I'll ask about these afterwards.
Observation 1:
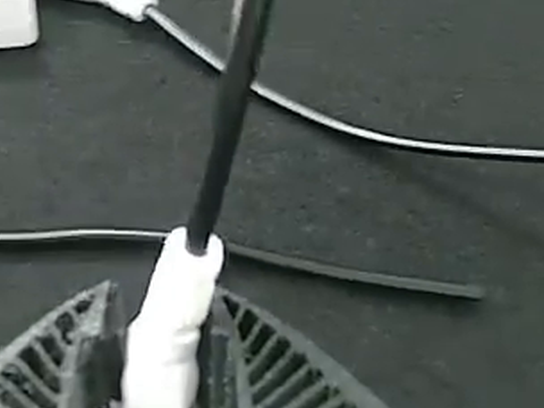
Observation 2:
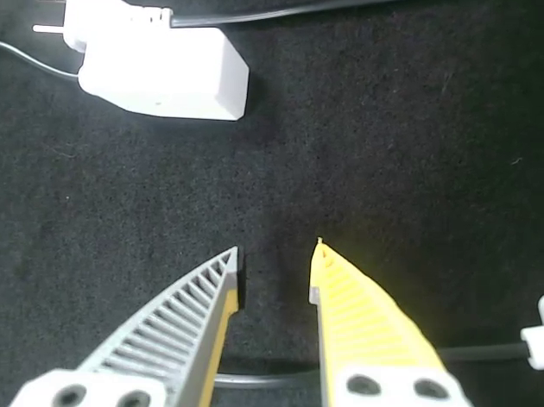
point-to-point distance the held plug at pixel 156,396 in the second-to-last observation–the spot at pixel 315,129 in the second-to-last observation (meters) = 0.100
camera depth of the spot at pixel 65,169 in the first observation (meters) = 0.189
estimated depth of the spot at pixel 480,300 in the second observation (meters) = 0.151
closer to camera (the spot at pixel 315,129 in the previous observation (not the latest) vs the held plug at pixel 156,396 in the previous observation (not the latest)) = held plug at pixel 156,396 in the previous observation (not the latest)
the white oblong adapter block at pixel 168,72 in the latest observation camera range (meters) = 0.154
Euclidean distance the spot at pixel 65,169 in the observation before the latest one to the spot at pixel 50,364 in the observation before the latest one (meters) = 0.085
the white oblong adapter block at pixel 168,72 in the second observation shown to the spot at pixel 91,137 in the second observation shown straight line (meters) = 0.079
